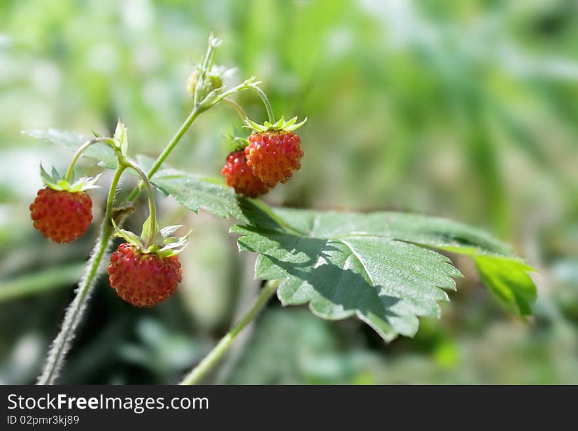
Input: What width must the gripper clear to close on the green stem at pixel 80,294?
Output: roughly 0.2 centimeters
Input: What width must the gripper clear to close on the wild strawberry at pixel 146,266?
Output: roughly 1.1 centimeters
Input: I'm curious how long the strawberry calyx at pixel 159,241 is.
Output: Around 1.2 centimeters long.
